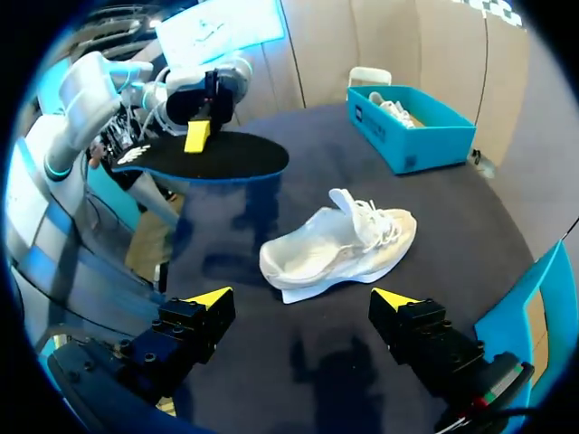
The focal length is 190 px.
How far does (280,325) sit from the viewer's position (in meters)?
0.297

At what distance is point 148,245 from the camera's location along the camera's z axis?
1.534 metres

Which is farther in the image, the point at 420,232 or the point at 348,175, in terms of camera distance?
the point at 348,175

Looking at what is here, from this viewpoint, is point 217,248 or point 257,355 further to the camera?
point 217,248

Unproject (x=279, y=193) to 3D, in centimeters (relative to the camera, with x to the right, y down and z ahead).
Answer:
(-6.0, -7.5, 48.4)

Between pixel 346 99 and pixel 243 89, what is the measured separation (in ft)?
6.344

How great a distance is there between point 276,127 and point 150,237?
186.8 cm

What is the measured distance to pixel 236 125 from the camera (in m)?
1.865

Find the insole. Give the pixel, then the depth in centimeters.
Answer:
(213, 154), 18.1 centimeters

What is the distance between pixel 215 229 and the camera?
17.77 inches

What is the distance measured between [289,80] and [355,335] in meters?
2.058

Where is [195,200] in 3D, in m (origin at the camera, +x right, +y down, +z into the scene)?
(-0.340, -0.070, 0.539)

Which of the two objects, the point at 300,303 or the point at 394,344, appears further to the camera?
the point at 300,303

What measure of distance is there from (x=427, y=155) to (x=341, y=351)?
1.616 ft

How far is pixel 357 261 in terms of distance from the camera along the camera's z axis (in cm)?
27.5

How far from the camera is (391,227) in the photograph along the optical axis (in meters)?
0.275

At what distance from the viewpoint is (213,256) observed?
0.405m

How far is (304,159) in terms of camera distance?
0.550 m

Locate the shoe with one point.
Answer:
[338,249]
